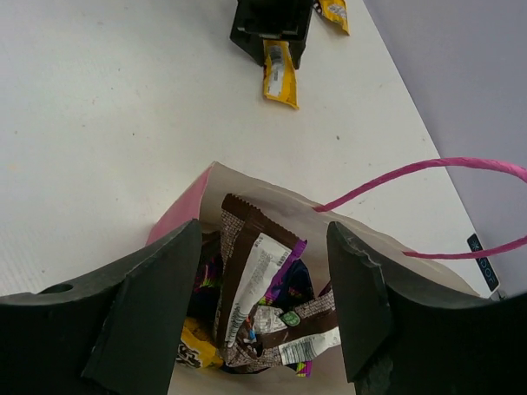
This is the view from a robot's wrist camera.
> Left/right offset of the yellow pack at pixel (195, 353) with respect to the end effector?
Roughly 2.1 in to the left.
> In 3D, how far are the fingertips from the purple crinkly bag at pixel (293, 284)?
It measures 5.8 in.
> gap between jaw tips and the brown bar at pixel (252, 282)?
It measures 3.1 in.
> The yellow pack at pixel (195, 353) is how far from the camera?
It's about 9.6 in away.
